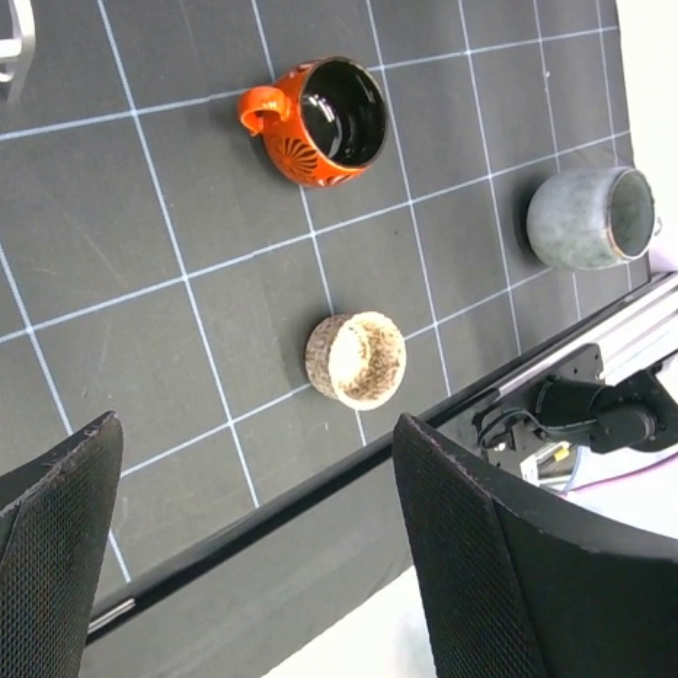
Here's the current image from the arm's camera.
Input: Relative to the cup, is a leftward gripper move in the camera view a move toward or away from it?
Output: Away from
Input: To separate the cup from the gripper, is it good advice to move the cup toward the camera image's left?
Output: No
